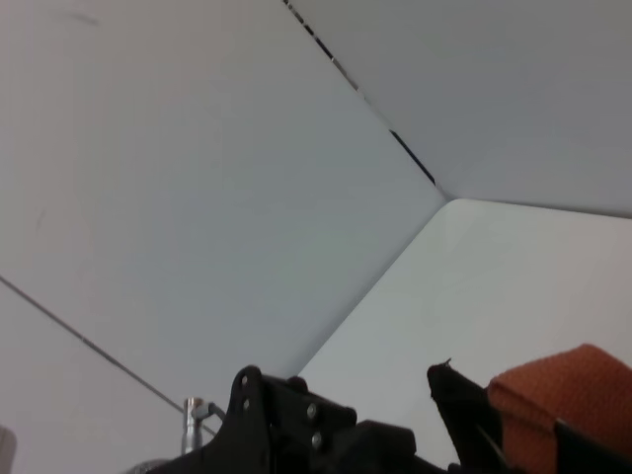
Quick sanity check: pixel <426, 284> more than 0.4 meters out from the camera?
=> yes
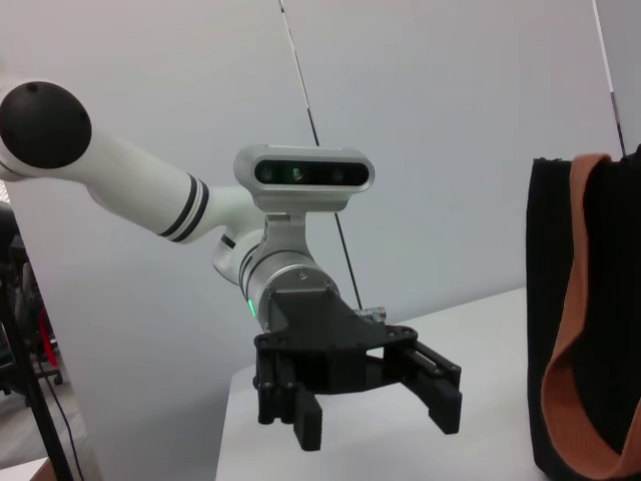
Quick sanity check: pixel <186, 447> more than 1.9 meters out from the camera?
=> no
